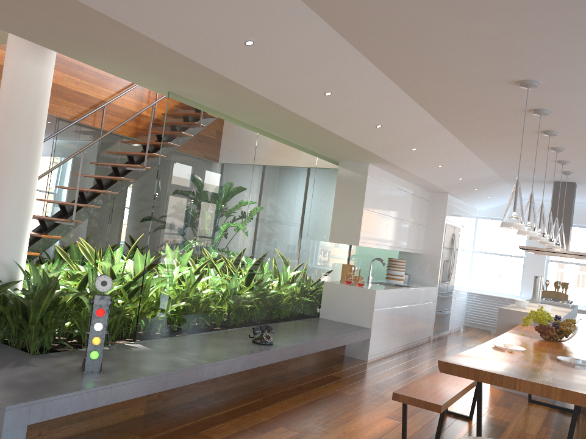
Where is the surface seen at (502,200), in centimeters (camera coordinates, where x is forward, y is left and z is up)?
(971, -375, 35)

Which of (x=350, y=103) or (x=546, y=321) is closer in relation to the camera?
(x=350, y=103)

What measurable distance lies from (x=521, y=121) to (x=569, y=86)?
1.03m

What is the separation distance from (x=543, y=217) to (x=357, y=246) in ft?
9.34

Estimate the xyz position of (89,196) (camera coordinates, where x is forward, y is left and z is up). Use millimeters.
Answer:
(5674, 2144, 238)

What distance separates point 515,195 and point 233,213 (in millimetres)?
2389

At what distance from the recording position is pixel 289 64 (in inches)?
136

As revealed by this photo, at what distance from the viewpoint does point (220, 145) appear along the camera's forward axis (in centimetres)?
463

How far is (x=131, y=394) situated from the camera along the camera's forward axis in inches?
122

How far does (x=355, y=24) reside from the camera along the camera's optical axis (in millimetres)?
3026

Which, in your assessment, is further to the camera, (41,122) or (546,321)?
(546,321)

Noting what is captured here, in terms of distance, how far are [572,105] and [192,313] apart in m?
3.38

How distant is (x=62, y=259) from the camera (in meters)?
5.29

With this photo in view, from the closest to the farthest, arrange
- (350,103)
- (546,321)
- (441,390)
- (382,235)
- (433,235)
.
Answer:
1. (441,390)
2. (350,103)
3. (546,321)
4. (382,235)
5. (433,235)

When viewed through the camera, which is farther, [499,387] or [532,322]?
[499,387]

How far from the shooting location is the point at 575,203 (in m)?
9.64

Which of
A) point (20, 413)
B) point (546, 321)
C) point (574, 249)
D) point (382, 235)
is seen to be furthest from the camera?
point (574, 249)

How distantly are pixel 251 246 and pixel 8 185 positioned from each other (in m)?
2.18

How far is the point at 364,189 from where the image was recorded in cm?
635

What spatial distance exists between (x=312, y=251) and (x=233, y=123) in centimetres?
205

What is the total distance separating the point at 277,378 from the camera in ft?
16.1

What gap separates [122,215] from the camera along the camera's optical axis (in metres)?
6.90

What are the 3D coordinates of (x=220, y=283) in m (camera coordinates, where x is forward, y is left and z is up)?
(4.81, 0.65, -0.57)
